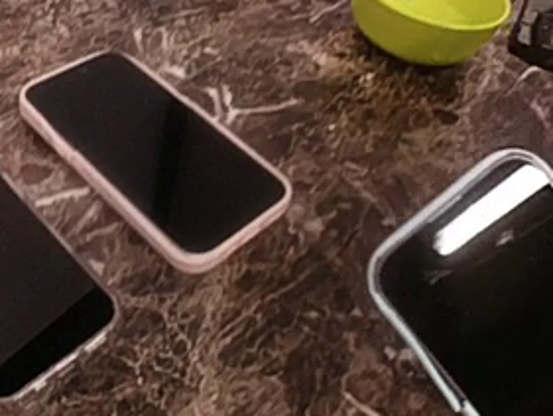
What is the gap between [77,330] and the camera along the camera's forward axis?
0.27m

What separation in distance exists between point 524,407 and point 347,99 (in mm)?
240

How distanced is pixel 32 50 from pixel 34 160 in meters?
0.10

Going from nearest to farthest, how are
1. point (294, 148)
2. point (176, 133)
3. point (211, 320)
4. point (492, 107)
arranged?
point (211, 320) → point (176, 133) → point (294, 148) → point (492, 107)

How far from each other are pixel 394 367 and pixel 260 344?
6.1 cm

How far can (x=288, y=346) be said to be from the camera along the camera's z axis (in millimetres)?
292

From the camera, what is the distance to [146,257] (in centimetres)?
31.2

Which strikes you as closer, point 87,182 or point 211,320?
point 211,320

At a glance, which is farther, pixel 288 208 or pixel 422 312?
pixel 288 208

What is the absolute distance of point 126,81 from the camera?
0.37m

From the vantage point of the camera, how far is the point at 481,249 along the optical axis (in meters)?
0.21

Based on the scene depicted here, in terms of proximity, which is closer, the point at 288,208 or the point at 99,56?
the point at 288,208

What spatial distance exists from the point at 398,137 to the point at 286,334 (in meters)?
0.15

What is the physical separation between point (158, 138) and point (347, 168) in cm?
10.4

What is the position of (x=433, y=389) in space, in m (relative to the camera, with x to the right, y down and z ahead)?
(0.069, 0.080, 0.287)

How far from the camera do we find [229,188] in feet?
1.09

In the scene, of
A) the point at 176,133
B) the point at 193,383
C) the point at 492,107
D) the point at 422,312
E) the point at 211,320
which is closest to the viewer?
the point at 422,312

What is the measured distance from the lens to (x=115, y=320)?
27.8 cm

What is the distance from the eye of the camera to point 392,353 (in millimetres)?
297

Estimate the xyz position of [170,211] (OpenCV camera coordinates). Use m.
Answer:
(-0.050, 0.002, 0.316)

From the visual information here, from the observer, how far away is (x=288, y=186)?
0.34 metres

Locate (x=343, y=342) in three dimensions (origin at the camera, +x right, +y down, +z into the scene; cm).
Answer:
(3.0, 6.0, 29.7)

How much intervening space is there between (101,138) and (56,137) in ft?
0.08
